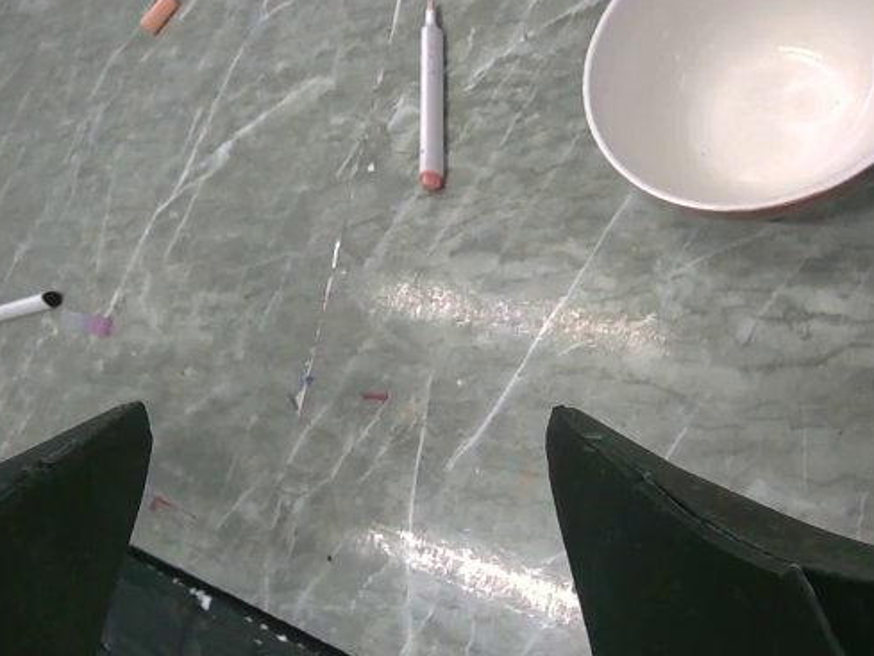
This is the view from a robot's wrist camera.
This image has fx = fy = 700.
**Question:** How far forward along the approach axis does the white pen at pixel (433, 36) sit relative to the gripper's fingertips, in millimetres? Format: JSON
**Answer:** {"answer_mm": 294}

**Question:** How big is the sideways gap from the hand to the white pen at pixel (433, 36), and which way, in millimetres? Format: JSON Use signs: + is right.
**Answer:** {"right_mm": 38}

